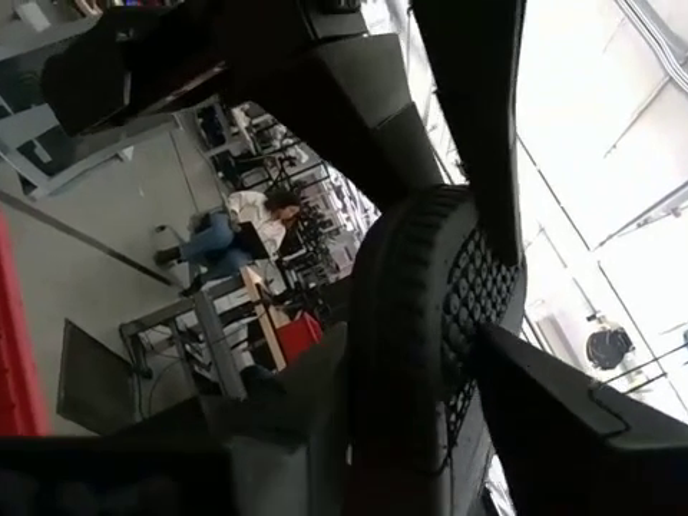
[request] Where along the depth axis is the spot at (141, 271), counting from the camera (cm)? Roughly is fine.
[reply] 322 cm
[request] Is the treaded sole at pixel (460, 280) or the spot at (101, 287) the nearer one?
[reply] the treaded sole at pixel (460, 280)
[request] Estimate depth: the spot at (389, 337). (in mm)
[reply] 89 mm
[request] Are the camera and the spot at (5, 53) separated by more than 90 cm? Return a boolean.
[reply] true
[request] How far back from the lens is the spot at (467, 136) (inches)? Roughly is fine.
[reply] 4 in
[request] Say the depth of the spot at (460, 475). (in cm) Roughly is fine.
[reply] 10 cm
